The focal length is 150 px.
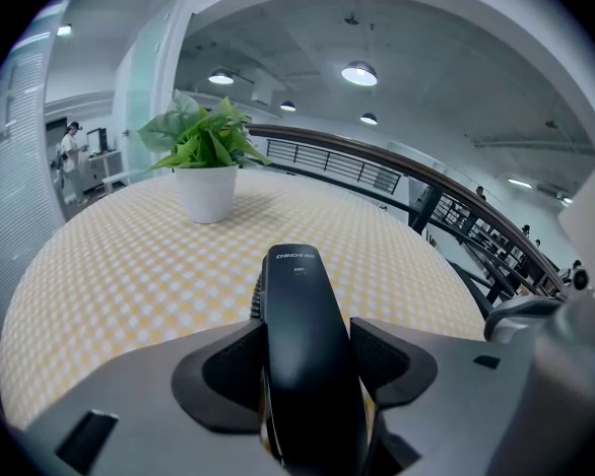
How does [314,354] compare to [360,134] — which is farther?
[360,134]

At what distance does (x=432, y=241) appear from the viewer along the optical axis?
323.5 cm

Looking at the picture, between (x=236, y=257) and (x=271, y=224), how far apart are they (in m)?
0.102

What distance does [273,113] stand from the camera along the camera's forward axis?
5015 millimetres

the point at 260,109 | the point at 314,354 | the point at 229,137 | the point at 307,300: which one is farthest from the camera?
the point at 260,109

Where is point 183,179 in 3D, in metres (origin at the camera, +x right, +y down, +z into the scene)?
(-0.165, -0.085, 0.187)

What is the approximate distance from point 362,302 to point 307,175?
816 mm

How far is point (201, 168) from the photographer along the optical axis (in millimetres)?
181

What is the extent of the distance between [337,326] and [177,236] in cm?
25.3

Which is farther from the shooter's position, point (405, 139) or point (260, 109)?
point (260, 109)

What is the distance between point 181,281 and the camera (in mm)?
150

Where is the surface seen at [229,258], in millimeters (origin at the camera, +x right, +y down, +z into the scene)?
(-90, 27, 194)

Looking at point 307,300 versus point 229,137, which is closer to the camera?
point 307,300

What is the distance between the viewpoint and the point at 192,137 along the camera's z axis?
0.150 metres

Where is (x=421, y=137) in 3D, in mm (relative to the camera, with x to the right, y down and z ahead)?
(3947, -3328, 3539)

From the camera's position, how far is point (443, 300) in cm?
18.5

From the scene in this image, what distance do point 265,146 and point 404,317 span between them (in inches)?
311.60

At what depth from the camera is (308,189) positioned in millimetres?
520

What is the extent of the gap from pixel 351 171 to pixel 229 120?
5998mm

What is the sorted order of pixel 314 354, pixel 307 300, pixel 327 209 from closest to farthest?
1. pixel 314 354
2. pixel 307 300
3. pixel 327 209

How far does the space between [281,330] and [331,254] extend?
164 millimetres

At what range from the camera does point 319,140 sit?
71.1 cm

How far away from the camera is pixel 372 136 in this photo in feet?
14.680
